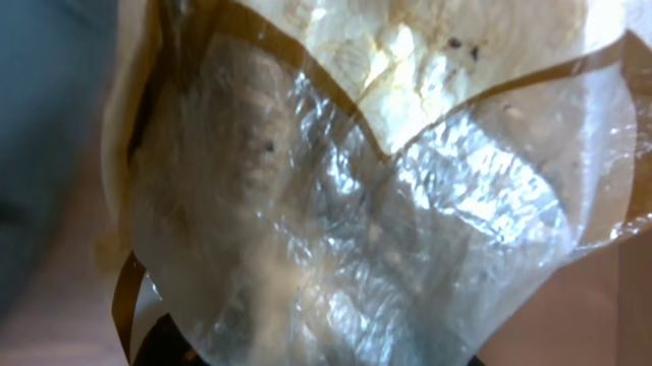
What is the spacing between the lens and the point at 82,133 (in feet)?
1.201

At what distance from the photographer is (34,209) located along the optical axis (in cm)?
34.4

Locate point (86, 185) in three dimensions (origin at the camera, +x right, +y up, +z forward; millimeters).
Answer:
(-269, -2, 366)

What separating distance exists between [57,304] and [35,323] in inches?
0.97

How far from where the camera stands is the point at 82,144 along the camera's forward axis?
366 millimetres

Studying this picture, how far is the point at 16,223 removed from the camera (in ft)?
1.105

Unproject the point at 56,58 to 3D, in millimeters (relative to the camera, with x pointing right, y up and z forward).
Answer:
(-296, 137, 358)

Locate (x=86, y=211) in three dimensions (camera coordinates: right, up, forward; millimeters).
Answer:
(-269, -32, 365)

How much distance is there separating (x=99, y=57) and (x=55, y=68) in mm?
44

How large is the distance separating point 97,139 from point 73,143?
0.023m

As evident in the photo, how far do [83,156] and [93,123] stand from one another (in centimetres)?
3.8

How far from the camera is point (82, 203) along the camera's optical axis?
36.4 cm

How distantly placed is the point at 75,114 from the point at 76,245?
0.477 feet

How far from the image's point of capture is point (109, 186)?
14.69 inches

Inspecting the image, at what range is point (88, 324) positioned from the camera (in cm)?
36.1

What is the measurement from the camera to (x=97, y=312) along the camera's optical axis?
365 millimetres

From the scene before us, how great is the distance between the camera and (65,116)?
0.360 meters
